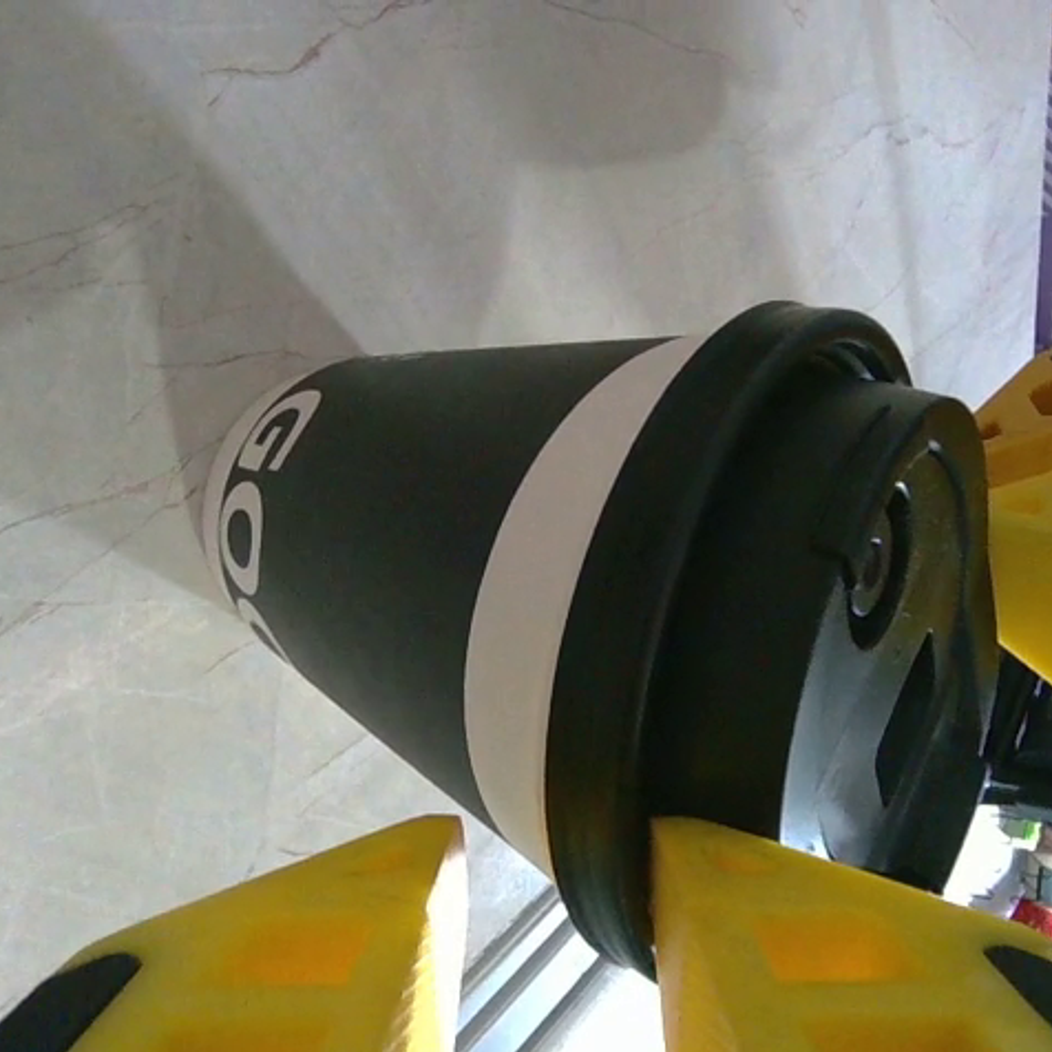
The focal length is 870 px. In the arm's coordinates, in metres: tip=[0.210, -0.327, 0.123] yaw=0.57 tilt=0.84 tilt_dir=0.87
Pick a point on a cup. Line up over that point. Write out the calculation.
Cup: pixel (449, 575)
Spot straight below the gripper: (553, 861)
Gap right in the picture ≈ 0.005 m (measured parallel to the ground, though from here the point appears left of the landing spot)
Gap up in the picture ≈ 0.026 m
Picture right, in the arm's axes = (cos(yaw), sin(yaw)) = (cos(0.57), sin(0.57)) = (0.842, 0.540)
Picture up, in the arm's axes = (-sin(yaw), cos(yaw)) = (-0.540, 0.842)
Move = gap right · picture right + gap up · picture up = 0.005 · (0.842, 0.540) + 0.026 · (-0.540, 0.842) = (-0.010, 0.025) m
Goal = tip + move = (0.210, -0.327) + (-0.010, 0.025) = (0.200, -0.302) m
Distance to move = √((-0.010)² + 0.025²) = 0.027 m
Lined up before the move (within 0.02 m)? 0.027 ≥ 0.02, so no
